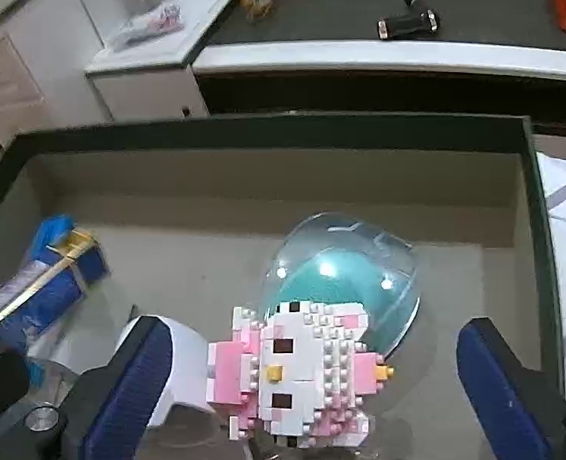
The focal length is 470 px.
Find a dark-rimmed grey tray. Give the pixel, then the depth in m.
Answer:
(244, 129), 0.211 m

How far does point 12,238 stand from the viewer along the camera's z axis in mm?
253

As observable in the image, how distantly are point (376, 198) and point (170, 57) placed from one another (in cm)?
87.2

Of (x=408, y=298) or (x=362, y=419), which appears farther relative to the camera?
(x=408, y=298)

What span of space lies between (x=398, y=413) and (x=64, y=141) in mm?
223

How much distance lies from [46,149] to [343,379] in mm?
223

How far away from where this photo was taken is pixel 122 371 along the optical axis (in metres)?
0.089

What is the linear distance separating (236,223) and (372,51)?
28.94 inches

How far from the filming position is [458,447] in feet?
0.493

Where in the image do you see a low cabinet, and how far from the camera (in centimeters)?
(464, 57), 78.9 centimeters

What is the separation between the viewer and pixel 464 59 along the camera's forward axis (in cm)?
78.5

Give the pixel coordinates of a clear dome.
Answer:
(347, 277)

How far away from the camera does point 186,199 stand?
0.832ft

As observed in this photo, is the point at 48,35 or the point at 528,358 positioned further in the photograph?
the point at 48,35

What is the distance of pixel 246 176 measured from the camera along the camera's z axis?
23.0 cm

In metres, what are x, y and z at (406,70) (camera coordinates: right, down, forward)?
(0.230, -0.298, 0.821)

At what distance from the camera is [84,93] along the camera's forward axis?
106.6cm

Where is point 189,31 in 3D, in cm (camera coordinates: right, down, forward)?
(-22.5, -46.0, 100.9)

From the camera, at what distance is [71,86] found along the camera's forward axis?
1.017 metres

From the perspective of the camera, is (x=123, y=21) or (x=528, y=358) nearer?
(x=528, y=358)
